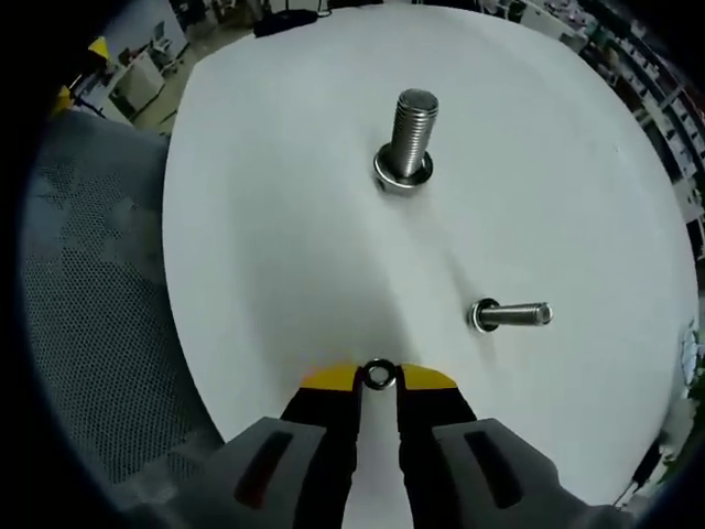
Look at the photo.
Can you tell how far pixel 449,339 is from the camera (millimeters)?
124 millimeters
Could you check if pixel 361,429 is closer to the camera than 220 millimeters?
yes
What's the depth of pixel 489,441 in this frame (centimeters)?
4.6 centimeters
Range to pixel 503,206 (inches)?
5.6 inches
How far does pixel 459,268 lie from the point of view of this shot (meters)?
0.133 meters
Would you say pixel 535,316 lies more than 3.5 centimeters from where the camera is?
yes
